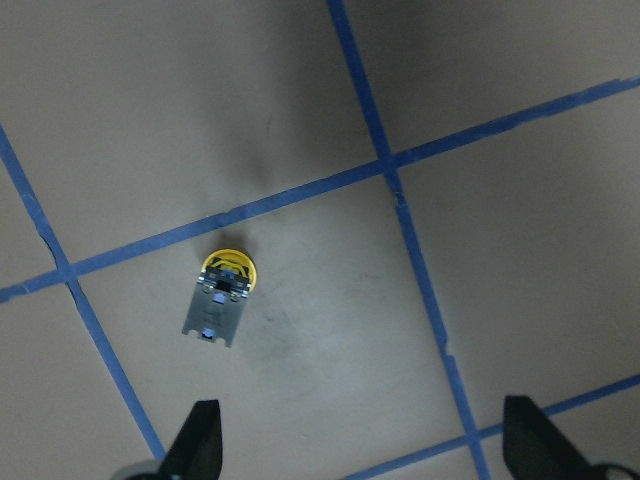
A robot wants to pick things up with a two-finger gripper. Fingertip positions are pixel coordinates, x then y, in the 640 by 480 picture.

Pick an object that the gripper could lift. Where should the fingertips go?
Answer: [[181, 283], [262, 301]]

